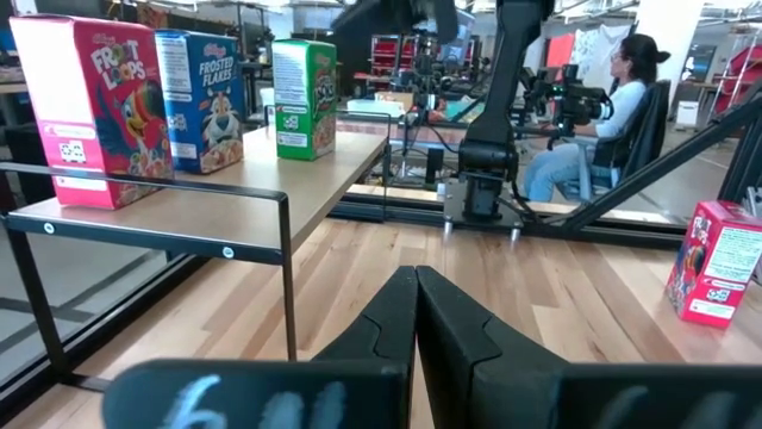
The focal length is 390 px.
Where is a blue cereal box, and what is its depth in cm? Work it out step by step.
Position in the image: (203, 84)
Edge pixels: (194, 32), (214, 170)
Apparent size = √((214 − 194)² + (170 − 32)²) = 139 px
Physical size ≈ 11.9 cm
Depth = focal length × physical size / apparent size = 390 × 11.9 / 139 = 33.4 cm
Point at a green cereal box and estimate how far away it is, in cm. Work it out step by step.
Position in the image: (303, 57)
Edge pixels: (303, 40), (306, 158)
Apparent size = √((306 − 303)² + (158 − 40)²) = 118 px
Physical size ≈ 12.2 cm
Depth = focal length × physical size / apparent size = 390 × 12.2 / 118 = 40.3 cm
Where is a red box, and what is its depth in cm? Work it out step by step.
Position in the image: (720, 249)
Edge pixels: (694, 320), (737, 206)
Apparent size = √((737 − 694)² + (320 − 206)²) = 122 px
Physical size ≈ 13.3 cm
Depth = focal length × physical size / apparent size = 390 × 13.3 / 122 = 42.5 cm
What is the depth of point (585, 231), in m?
0.620
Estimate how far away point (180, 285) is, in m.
0.450
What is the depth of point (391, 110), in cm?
180.0
